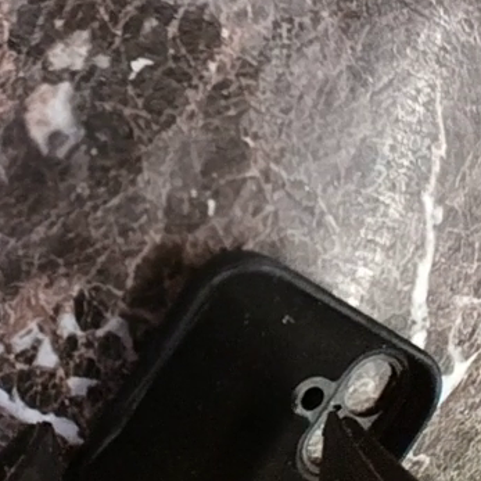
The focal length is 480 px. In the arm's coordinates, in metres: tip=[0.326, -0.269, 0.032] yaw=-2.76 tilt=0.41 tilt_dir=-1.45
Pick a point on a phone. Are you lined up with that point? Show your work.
Phone: at (211, 438)
Spot straight below the gripper: (184, 419)
Offset right in the image ≈ 0.006 m
Offset up in the image ≈ -0.006 m
Image right, in the arm's axes = (cos(yaw), sin(yaw)) = (cos(-2.76), sin(-2.76)) = (-0.928, -0.372)
Image up, in the arm's axes = (-sin(yaw), cos(yaw)) = (0.372, -0.928)
Move = offset right * image right + offset up * image up = 0.006 * (-0.928, -0.372) + (-0.006) * (0.372, -0.928) = (-0.008, 0.003) m
Target = tip + move = (0.326, -0.269) + (-0.008, 0.003) = (0.318, -0.266) m
Length of the move = sqrt((-0.008)^2 + 0.003^2) = 0.009 m
Lined up (within 0.02 m)? 0.009 < 0.02, so yes
